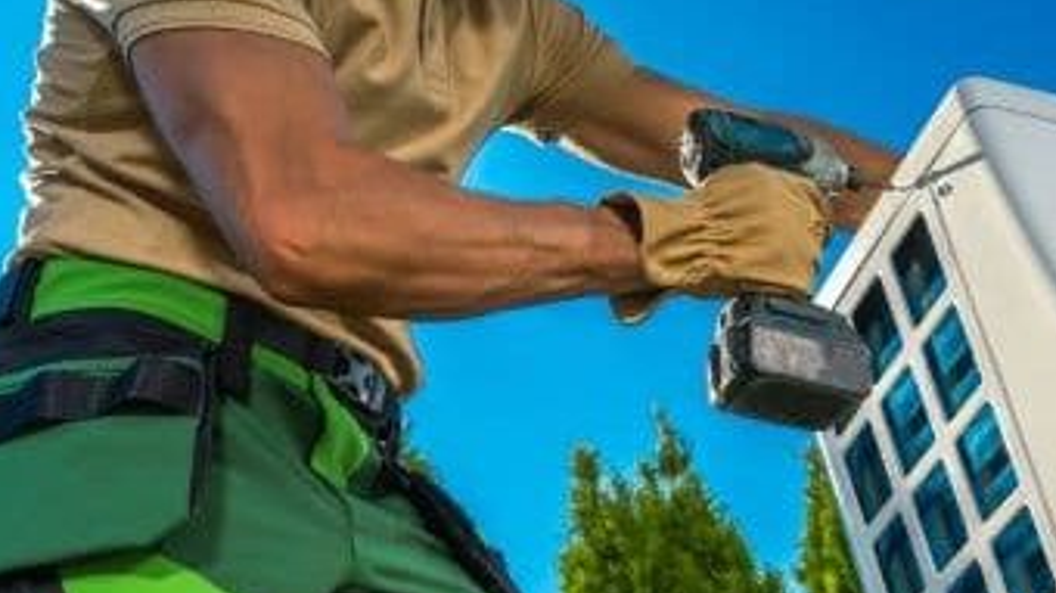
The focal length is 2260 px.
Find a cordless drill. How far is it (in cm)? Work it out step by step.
Location: (778, 327)
Edge pixels: (743, 116), (802, 426)
Size in the image = sqrt((802 - 743)**2 + (426 - 116)**2) = 316 px
Actual size ~ 19.7 cm
Depth = focal length * actual size / size in the image = 2260 * 19.7 / 316 = 140.9 cm
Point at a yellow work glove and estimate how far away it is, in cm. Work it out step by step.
Location: (725, 237)
Edge pixels: (613, 296), (824, 215)
Size in the image = sqrt((824 - 613)**2 + (296 - 215)**2) = 226 px
Actual size ~ 13.9 cm
Depth = focal length * actual size / size in the image = 2260 * 13.9 / 226 = 139.0 cm
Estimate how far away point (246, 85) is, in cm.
124.3
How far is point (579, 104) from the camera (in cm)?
183.0
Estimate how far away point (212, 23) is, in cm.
126.1
